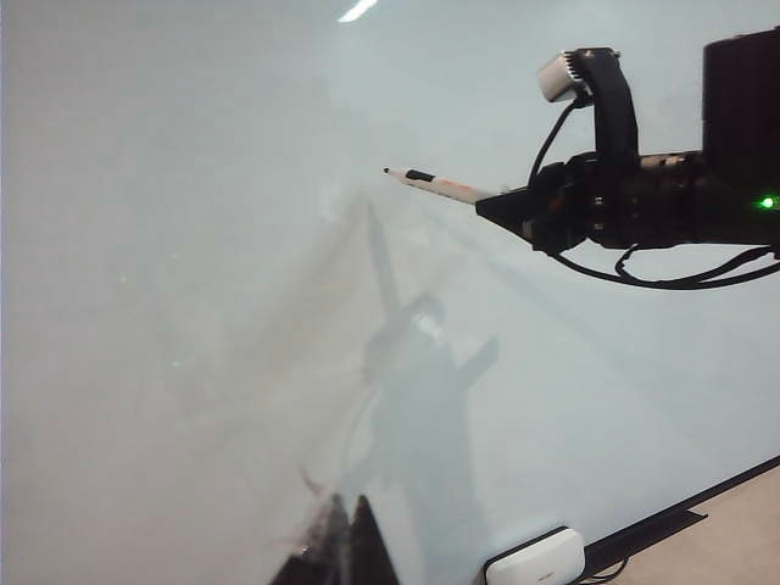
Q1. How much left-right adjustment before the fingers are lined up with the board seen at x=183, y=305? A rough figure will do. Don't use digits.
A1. eighteen centimetres left

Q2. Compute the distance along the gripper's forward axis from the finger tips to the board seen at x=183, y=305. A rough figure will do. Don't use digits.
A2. thirty-five centimetres

